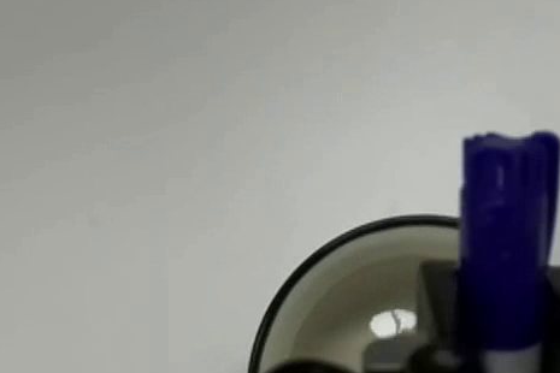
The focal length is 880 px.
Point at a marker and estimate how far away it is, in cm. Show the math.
Location: (511, 183)
Opposite edges: (458, 273), (545, 279)
Size in pixels = √((545 − 458)² + (279 − 273)²) = 87 px
Actual size ≈ 1.5 cm
Distance = focal length × actual size ÷ size in pixels = 880 × 1.5 ÷ 87 = 15.2 cm
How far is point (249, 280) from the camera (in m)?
0.329
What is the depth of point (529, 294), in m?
0.155
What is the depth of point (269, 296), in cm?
32.8
